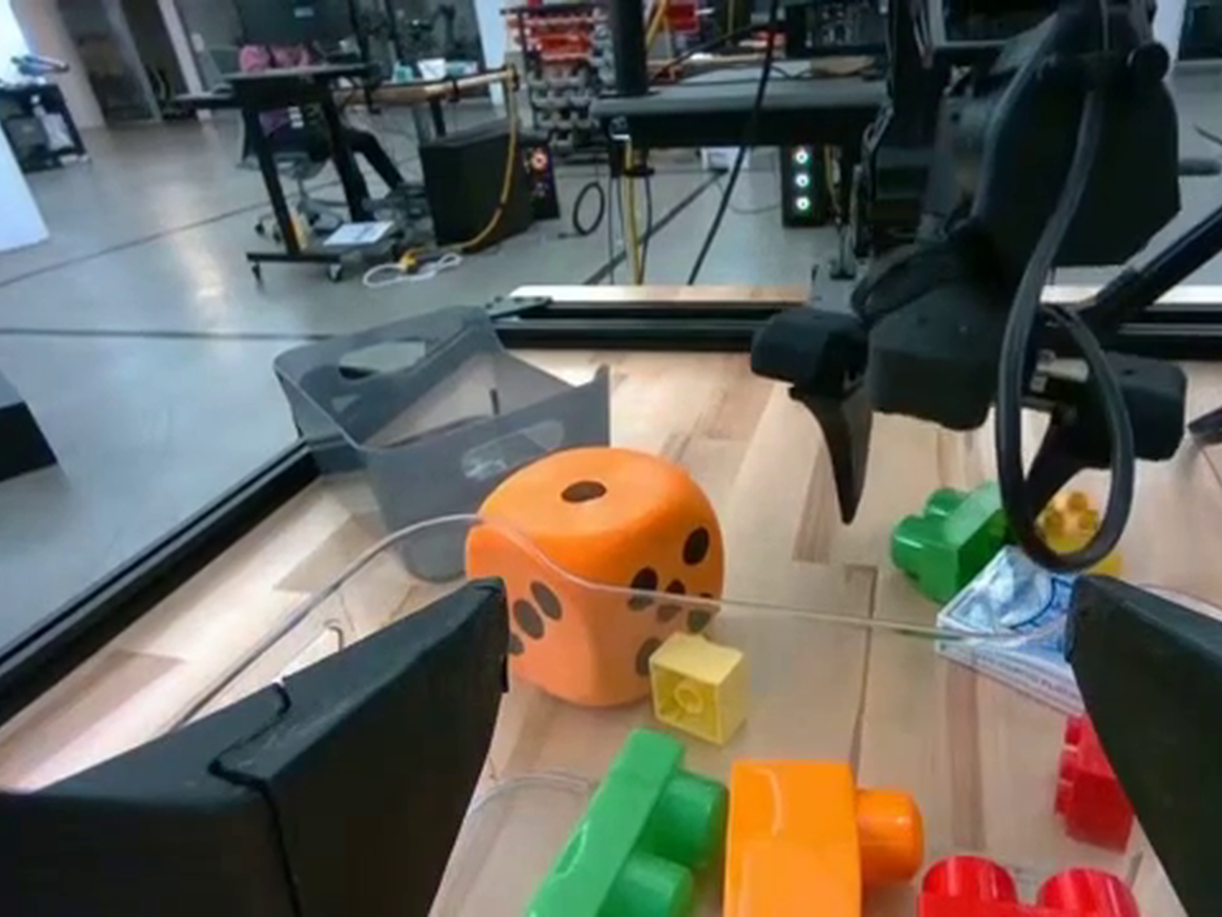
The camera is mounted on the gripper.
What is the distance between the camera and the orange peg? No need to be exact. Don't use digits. twenty-four centimetres
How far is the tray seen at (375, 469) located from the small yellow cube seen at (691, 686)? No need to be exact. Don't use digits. nineteen centimetres
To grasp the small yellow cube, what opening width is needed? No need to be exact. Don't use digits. four centimetres
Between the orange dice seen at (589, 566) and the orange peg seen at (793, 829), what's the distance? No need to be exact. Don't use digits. twelve centimetres
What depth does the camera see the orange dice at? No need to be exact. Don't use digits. thirty centimetres
